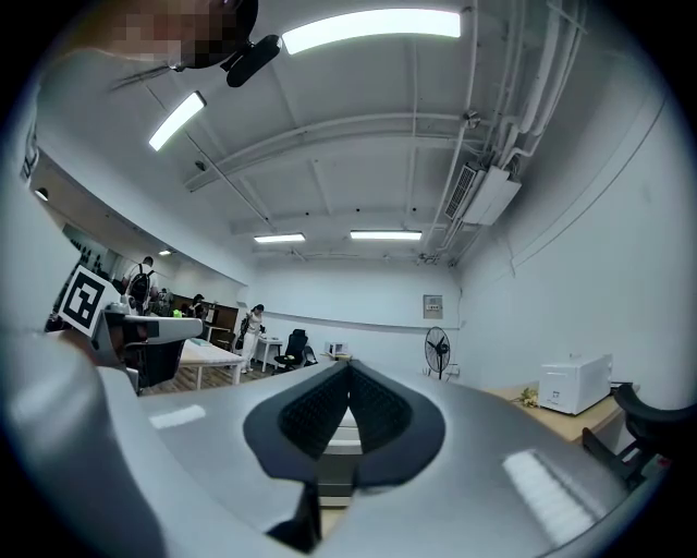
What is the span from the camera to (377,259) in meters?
4.250

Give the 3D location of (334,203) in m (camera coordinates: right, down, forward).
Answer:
(-0.259, -1.442, 2.978)

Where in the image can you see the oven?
(340, 436)

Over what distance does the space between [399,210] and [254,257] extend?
4311 millimetres

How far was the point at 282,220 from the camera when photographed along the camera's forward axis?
3554mm

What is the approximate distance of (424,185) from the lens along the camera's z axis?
232.7 cm

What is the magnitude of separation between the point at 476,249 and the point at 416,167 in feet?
6.856

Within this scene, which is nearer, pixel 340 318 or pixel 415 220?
pixel 415 220

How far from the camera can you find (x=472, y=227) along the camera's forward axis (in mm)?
2606

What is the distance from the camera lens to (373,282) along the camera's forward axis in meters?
4.082

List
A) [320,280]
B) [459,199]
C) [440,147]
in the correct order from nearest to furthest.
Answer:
[440,147] → [459,199] → [320,280]

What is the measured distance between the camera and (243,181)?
8.088 feet

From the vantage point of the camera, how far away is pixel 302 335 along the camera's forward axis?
3918mm

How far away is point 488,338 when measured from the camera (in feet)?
7.406

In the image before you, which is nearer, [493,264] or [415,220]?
[493,264]

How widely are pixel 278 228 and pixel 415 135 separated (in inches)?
134.40

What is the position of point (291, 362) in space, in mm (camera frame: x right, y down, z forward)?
(-1340, 1968, 3511)

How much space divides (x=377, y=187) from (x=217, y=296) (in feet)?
18.777
